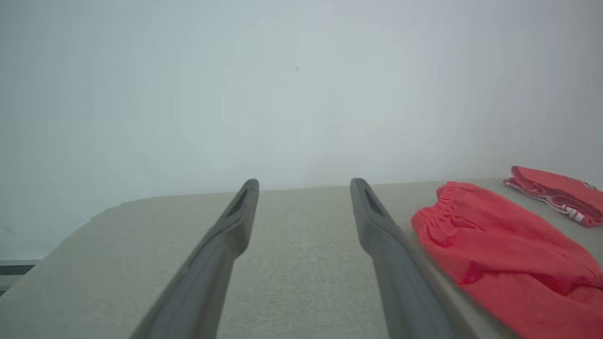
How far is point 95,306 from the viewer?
0.242 meters

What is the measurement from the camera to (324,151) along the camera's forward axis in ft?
2.126

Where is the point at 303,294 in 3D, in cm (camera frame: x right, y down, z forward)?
(0.3, 13.0, 25.5)

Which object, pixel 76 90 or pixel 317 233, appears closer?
pixel 317 233

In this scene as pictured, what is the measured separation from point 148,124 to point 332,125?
475 mm

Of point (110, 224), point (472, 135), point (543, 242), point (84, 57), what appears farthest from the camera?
point (472, 135)

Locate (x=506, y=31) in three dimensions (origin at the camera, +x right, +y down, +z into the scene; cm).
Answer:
(54.8, -39.5, 57.4)

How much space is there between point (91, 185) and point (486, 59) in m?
1.139

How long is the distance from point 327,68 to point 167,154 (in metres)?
0.472

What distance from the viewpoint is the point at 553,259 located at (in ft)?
0.725

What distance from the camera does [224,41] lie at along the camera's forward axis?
52.1 cm

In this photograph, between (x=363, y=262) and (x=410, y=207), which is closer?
(x=363, y=262)

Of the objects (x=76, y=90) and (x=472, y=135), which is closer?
(x=76, y=90)

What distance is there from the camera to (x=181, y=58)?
1.719 feet

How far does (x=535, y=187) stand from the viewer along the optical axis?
0.449m

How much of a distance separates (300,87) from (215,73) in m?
0.207

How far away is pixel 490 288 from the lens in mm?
223

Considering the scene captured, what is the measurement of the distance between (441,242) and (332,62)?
0.476 metres

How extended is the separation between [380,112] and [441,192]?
35.2 centimetres

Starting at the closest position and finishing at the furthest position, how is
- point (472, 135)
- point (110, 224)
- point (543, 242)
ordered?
1. point (543, 242)
2. point (110, 224)
3. point (472, 135)

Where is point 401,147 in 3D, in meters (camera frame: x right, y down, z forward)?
(0.296, -0.095, 0.668)

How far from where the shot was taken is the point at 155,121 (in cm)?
56.9

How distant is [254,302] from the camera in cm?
24.7
